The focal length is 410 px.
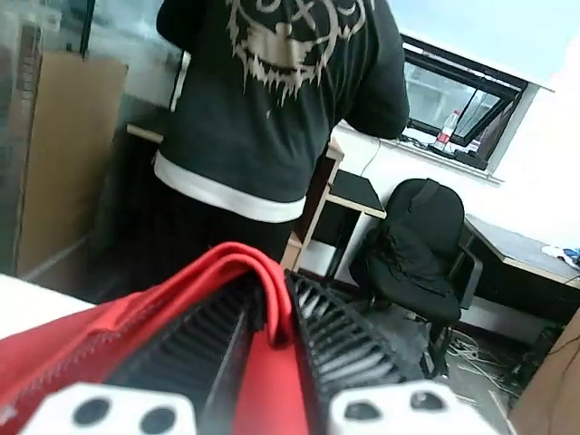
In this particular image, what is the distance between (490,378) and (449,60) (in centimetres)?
167.8

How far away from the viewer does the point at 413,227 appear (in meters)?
2.148

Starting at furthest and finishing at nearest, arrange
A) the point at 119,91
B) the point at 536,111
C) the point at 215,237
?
the point at 536,111 → the point at 119,91 → the point at 215,237

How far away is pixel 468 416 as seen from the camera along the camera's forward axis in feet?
0.242

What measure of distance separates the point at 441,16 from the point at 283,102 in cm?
148.7

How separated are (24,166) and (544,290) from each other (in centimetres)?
241.8

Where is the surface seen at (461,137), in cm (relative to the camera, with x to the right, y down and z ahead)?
(99.8, -42.1, 233.3)

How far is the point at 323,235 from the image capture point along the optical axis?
2159 millimetres

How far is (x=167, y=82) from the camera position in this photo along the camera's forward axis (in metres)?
1.914

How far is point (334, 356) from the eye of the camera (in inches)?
3.69

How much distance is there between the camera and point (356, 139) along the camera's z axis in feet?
7.208

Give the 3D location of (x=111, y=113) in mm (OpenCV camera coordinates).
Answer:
(-643, -364, 1535)

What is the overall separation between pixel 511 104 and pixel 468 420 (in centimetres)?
252.1

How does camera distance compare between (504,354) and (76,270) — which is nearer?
(76,270)

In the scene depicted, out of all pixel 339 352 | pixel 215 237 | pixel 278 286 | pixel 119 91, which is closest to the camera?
pixel 339 352

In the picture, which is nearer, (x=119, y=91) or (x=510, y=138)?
(x=119, y=91)

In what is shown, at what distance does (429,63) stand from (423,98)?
180 millimetres

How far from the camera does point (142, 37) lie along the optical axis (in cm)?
160.5

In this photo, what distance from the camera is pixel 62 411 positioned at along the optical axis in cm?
7.1

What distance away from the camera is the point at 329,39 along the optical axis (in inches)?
31.10

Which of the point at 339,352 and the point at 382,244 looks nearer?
the point at 339,352

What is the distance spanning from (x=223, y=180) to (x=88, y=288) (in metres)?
1.082

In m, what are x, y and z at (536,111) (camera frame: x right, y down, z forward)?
(1.271, -0.509, 2.084)
